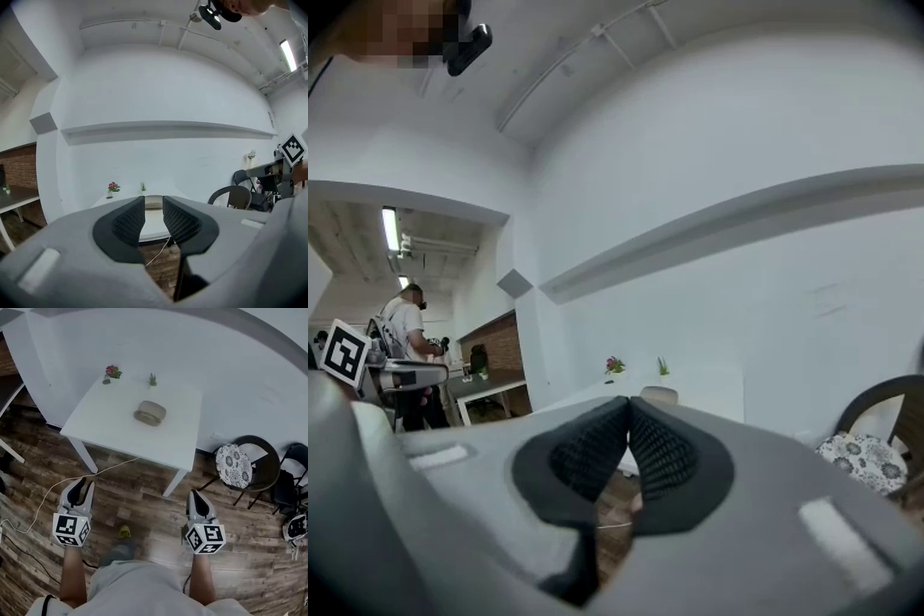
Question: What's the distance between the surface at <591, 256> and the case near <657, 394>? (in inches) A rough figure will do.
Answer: 31 inches

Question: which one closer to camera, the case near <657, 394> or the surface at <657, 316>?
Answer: the case near <657, 394>

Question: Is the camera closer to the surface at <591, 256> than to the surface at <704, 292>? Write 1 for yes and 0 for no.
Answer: 0

